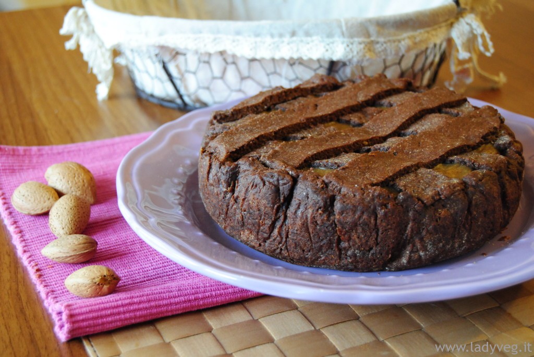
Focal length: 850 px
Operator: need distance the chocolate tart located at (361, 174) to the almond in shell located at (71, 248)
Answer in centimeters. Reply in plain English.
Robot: roughly 18.3 cm
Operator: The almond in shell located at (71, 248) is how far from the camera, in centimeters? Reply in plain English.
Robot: I'd estimate 52.2 cm.
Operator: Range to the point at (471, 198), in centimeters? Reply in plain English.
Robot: Roughly 48.9 cm from the viewpoint.
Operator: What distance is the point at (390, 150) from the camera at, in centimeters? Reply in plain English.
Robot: It's roughly 51.6 cm from the lens.
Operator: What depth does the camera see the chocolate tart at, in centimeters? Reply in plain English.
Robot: Maybe 48.9 cm.
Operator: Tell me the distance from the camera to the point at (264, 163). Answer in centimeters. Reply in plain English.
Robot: The point at (264, 163) sits about 51.1 cm away.
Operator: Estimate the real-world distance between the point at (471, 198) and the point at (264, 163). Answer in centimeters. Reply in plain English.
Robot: About 12.3 cm apart.
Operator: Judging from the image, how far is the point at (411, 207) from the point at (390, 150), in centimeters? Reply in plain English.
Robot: Straight line: 5.3 cm.
